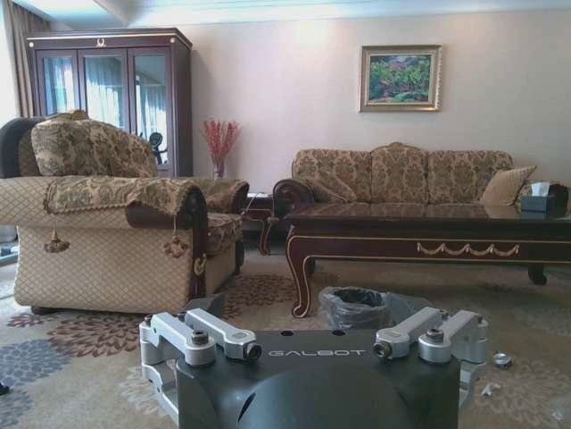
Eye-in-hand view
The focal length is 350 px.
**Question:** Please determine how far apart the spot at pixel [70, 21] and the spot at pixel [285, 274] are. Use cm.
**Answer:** Estimated: 359 centimeters.

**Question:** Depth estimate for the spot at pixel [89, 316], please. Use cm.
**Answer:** Its depth is about 168 centimeters.

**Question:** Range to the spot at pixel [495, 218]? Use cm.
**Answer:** It's about 155 centimeters away.

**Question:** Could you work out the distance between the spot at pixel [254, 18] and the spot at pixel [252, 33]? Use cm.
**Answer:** I get 15 centimeters.

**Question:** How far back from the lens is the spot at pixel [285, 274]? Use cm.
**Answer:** I'd estimate 244 centimeters.

